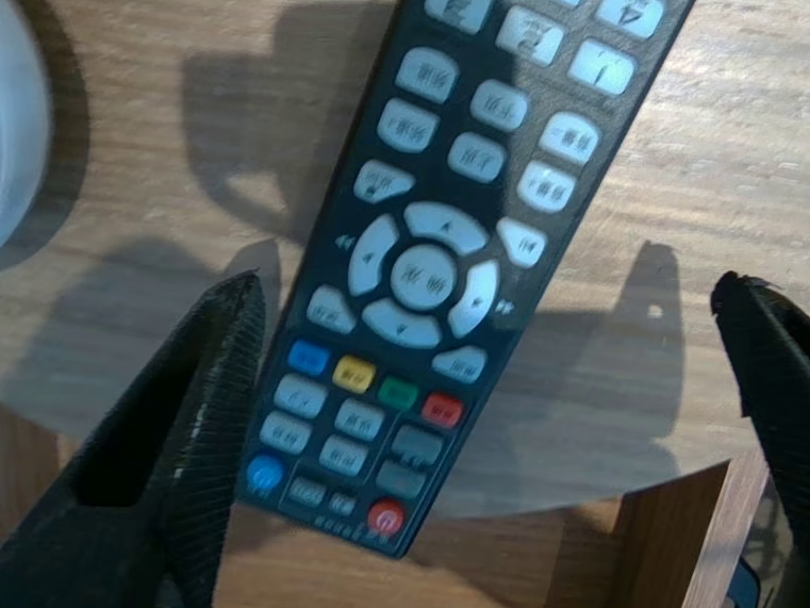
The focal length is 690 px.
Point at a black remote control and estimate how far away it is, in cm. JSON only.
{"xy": [543, 10], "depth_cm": 11.7}
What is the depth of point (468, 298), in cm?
14.1
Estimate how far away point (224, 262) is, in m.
0.153
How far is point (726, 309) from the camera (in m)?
0.111
